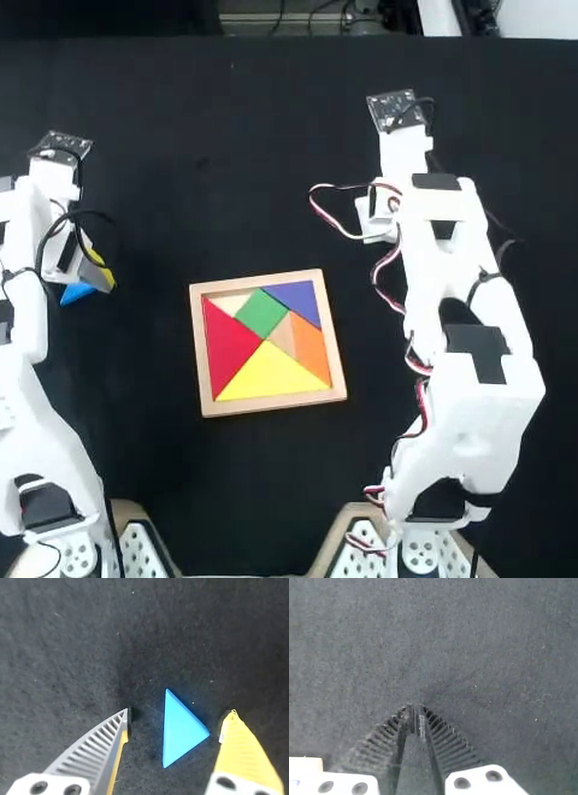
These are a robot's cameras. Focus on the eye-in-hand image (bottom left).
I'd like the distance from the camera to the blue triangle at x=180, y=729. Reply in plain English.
That's 10.6 cm.
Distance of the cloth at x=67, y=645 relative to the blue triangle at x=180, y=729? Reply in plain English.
I get 7.1 cm.
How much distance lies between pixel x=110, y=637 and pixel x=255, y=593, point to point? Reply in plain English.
~6.7 cm
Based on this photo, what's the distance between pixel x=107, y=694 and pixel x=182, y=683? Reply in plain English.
About 4.0 cm, straight-line.
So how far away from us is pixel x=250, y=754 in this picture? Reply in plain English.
Estimated at 8.5 cm.
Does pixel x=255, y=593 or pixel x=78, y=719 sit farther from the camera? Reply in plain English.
Pixel x=78, y=719 sits farther back.
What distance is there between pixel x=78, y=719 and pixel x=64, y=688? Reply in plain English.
2.0 cm or so.
